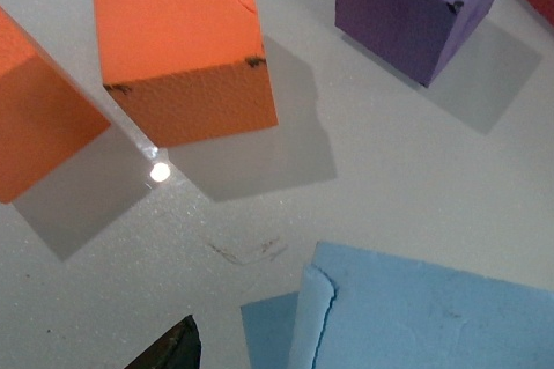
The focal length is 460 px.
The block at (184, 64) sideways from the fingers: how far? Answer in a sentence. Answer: Lining my fingers up with the block at (184, 64) takes a sideways move of 62 millimeters to the left.
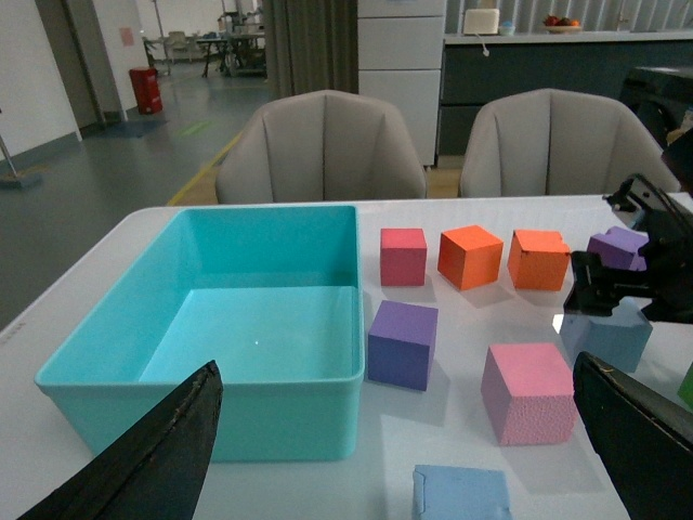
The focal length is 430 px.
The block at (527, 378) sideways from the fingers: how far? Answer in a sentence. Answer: Lining my fingers up with the block at (527, 378) takes a sideways move of 138 millimeters to the right.
